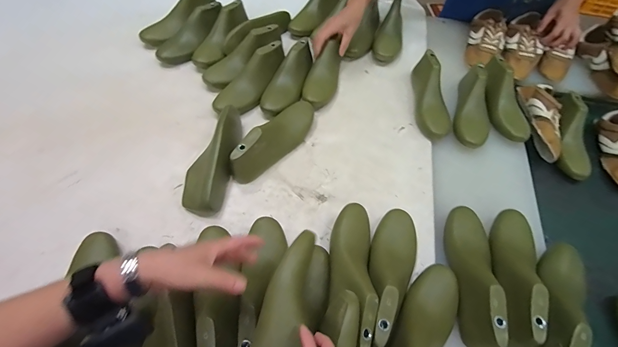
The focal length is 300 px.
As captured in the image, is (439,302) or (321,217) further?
(321,217)

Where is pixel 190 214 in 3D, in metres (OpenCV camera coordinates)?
(-0.238, 0.082, 0.608)

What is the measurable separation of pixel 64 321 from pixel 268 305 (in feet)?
0.705

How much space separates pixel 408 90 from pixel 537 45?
421 mm

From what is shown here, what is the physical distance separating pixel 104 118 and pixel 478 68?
0.924 meters

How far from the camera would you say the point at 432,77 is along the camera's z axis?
719 millimetres

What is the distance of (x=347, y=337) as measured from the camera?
399 mm

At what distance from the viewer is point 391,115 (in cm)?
77.0

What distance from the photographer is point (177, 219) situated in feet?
1.971

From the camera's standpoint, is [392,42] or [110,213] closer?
[110,213]

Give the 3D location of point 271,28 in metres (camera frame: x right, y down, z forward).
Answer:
(-0.101, -0.390, 0.811)

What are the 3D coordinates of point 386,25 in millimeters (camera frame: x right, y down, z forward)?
(225, -431, 884)

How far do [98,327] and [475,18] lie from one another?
1150 millimetres

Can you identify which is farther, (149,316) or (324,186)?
(324,186)

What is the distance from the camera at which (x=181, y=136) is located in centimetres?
71.2

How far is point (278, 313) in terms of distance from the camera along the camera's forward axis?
1.292 ft

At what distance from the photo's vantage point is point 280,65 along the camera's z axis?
2.531 feet

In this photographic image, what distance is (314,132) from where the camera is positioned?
0.728 metres

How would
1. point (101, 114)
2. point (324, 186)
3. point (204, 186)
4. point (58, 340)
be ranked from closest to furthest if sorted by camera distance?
point (58, 340) < point (204, 186) < point (324, 186) < point (101, 114)

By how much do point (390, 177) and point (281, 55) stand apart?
418mm

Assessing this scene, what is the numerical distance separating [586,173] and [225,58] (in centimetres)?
92.0

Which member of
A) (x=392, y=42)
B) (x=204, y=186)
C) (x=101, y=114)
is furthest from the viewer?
(x=392, y=42)

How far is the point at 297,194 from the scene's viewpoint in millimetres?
643
